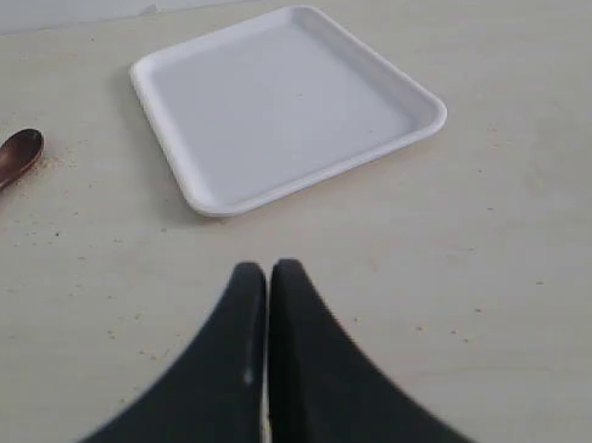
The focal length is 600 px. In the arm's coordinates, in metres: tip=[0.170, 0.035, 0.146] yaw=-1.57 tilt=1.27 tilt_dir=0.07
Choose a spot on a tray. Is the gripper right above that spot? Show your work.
Tray: at (285, 104)
Spot straight below the gripper: below the picture
Gap right in the picture ~ -0.019 m
Gap up in the picture ~ 0.328 m
Picture right, in the arm's axes = (cos(yaw), sin(yaw)) = (cos(-1.57), sin(-1.57)) = (0.001, -1.000)
Picture up, in the arm's axes = (-sin(yaw), cos(yaw)) = (1.000, 0.001)
Move = gap right * picture right + gap up * picture up = -0.019 * (0.001, -1.000) + 0.328 * (1.000, 0.001) = (0.328, 0.019) m
New position = tip + move = (0.170, 0.035) + (0.328, 0.019) = (0.498, 0.054) m
Distance to move = sqrt(0.328**2 + 0.019**2) = 0.329 m
Lined up (within 0.02 m)? 0.329 >= 0.02, so no
